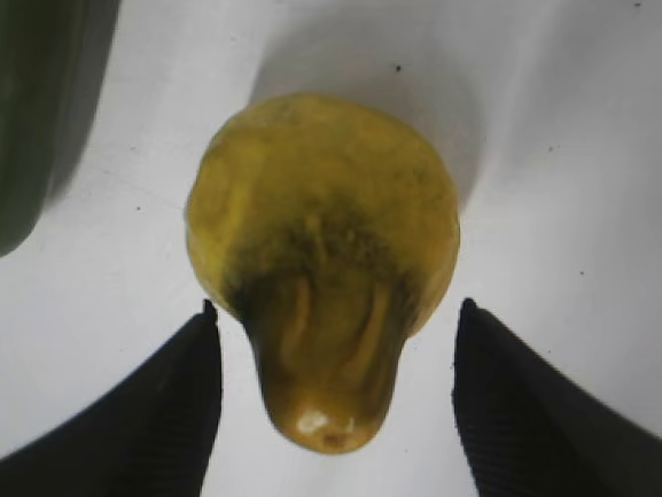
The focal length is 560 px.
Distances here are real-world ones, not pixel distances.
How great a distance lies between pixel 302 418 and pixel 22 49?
0.114 meters

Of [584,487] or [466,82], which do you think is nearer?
[584,487]

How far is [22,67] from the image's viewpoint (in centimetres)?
14.5

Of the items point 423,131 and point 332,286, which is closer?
point 332,286

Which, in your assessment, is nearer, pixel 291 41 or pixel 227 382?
pixel 291 41

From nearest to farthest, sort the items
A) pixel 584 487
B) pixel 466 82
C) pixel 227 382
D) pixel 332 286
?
pixel 584 487
pixel 332 286
pixel 466 82
pixel 227 382

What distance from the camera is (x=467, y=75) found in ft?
0.518

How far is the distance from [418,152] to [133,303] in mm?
130

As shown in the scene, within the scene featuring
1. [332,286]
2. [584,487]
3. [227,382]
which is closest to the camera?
[584,487]

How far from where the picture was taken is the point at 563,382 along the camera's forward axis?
0.294ft

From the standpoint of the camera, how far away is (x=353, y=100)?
0.167 metres

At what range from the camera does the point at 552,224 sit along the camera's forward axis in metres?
0.174

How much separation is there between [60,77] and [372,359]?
0.114 m

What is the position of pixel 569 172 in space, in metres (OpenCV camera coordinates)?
(0.071, -0.022, 0.166)

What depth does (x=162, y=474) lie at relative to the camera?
8.7 centimetres

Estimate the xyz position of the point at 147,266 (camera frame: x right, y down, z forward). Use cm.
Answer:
(-6.6, 0.7, 20.6)

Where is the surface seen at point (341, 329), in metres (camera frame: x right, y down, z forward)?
(0.002, 0.016, 0.111)

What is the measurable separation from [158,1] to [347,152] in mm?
81

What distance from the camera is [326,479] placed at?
0.242 meters

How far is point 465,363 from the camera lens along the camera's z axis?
11.2 centimetres

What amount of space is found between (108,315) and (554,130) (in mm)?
171

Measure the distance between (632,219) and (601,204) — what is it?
1.1 centimetres

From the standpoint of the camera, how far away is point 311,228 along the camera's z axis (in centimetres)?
12.0
